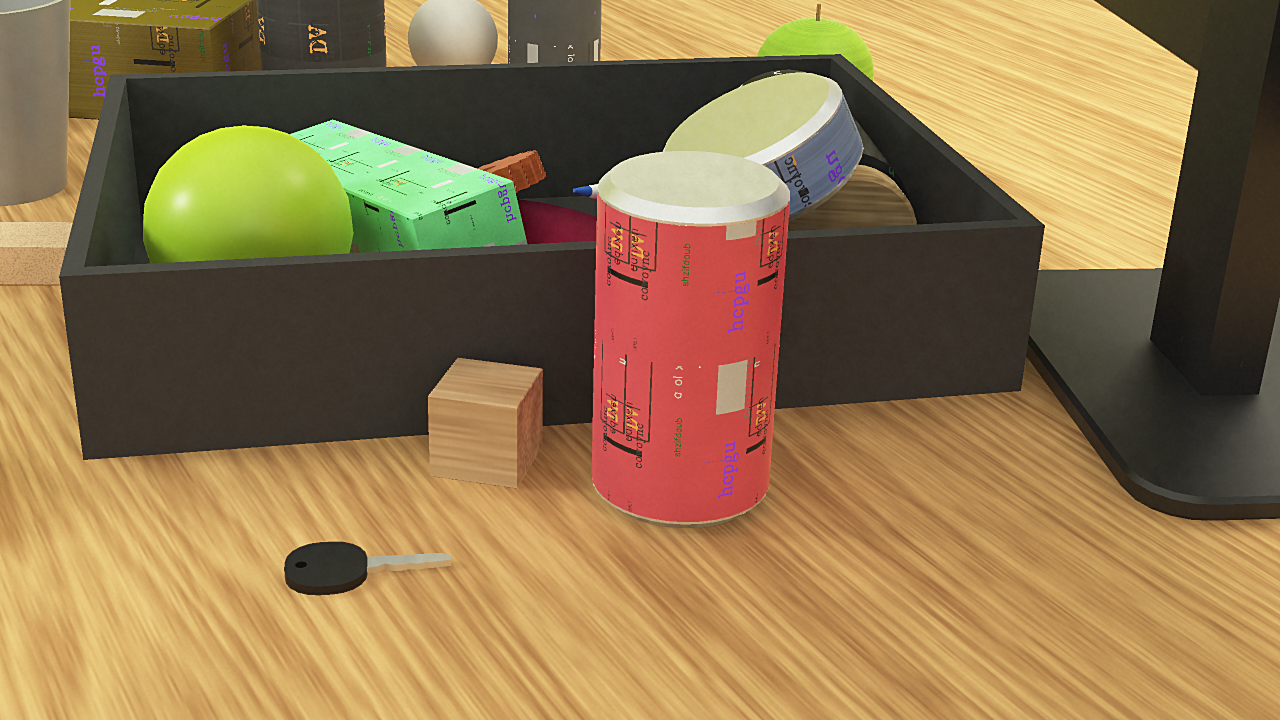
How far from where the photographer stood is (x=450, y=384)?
0.614 metres

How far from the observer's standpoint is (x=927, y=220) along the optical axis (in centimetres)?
76.9

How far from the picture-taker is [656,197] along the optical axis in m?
0.547

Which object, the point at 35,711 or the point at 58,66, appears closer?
the point at 35,711

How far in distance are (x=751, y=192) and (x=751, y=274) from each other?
0.091ft

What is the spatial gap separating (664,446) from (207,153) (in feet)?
0.736

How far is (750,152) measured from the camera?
2.246 ft

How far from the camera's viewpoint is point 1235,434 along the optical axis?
2.129ft

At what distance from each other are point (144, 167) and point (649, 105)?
262 millimetres

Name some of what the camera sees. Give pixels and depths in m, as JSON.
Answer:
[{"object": "key", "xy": [346, 566], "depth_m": 0.557}, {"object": "block", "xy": [485, 422], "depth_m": 0.604}]

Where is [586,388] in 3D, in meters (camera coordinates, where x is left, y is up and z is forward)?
(0.021, -0.011, 0.656)

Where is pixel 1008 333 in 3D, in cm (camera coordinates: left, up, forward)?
(-15.3, 1.1, 68.7)

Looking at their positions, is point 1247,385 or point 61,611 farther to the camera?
point 1247,385

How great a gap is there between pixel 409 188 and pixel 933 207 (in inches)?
9.50

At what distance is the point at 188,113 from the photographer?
2.715 ft

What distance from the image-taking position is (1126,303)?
764 millimetres

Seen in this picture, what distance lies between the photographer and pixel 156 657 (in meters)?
0.513

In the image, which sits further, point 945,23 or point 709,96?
point 945,23
